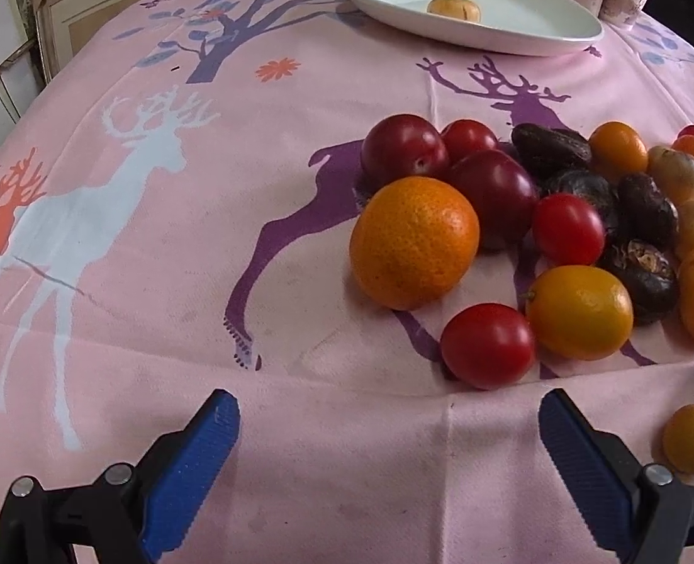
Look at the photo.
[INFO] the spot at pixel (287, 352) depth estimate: 139 millimetres
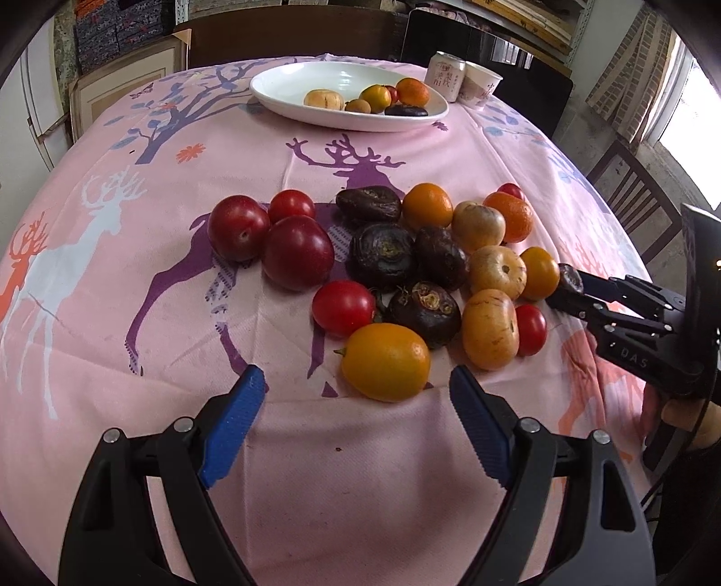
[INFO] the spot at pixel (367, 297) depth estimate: 137 millimetres
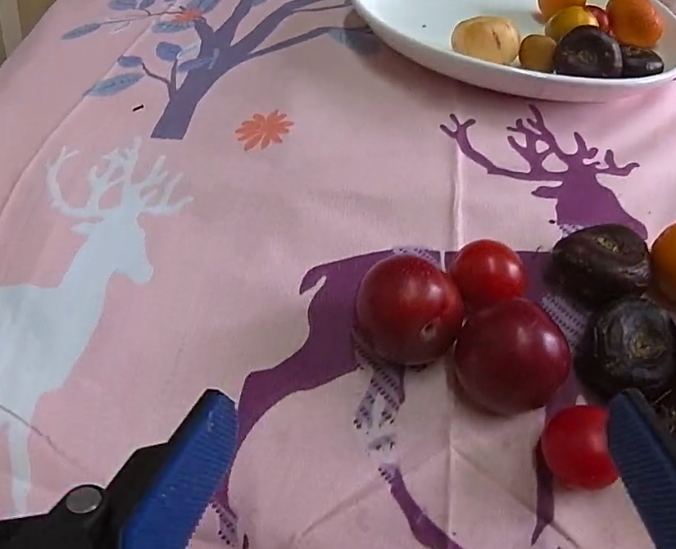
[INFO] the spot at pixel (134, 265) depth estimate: 226 millimetres
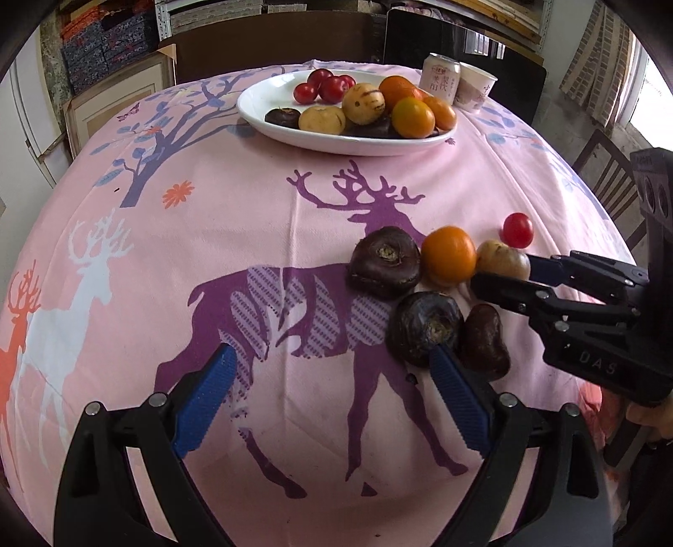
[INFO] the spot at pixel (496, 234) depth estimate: 187 millimetres
